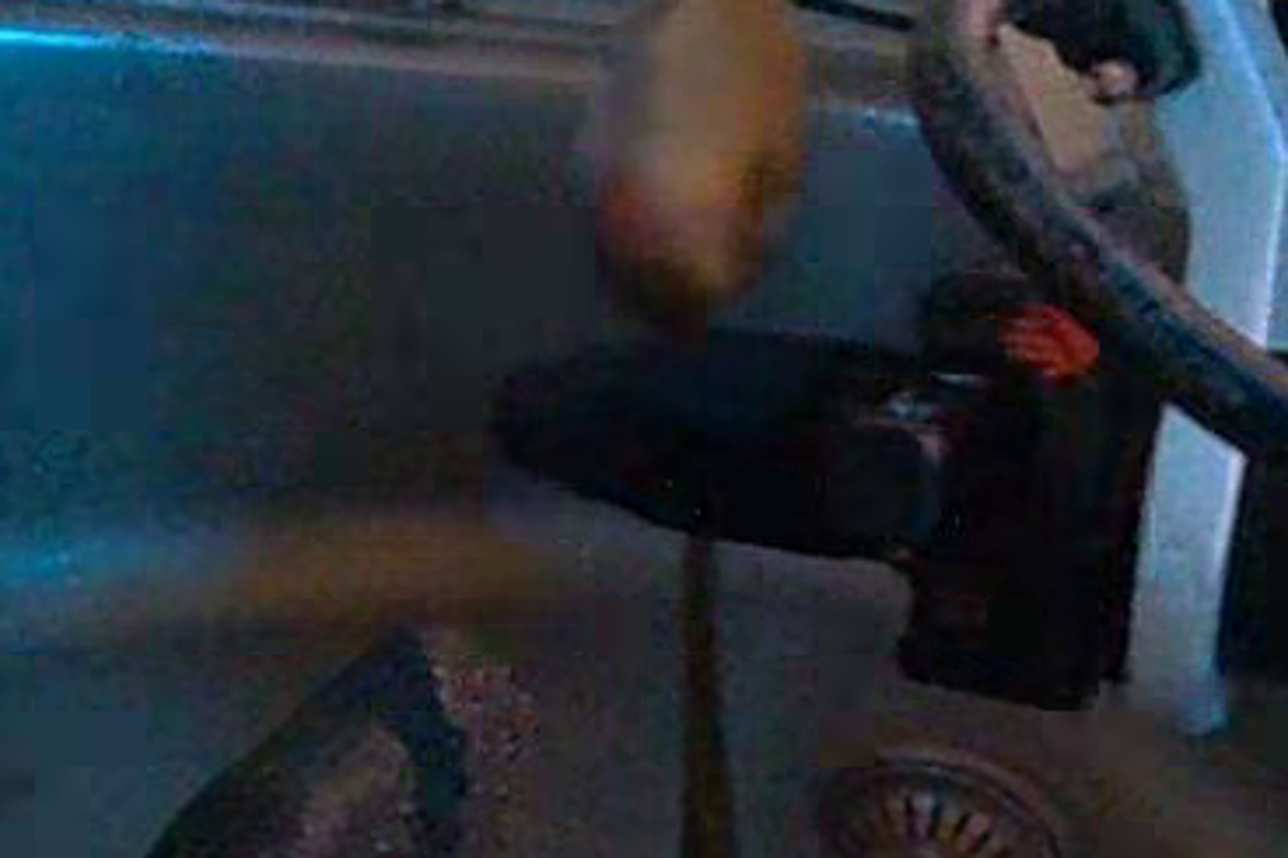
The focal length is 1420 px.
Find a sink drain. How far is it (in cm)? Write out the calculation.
Pixel: (939, 842)
Edges: (831, 854), (1062, 854)
Size in the image = 1062 - 831 = 231 px
Actual size: about 7.4 cm
Depth = focal length * actual size / size in the image = 1420 * 7.4 / 231 = 45.5 cm
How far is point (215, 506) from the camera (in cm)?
42.4
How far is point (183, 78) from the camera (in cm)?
36.9
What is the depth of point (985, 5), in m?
0.107
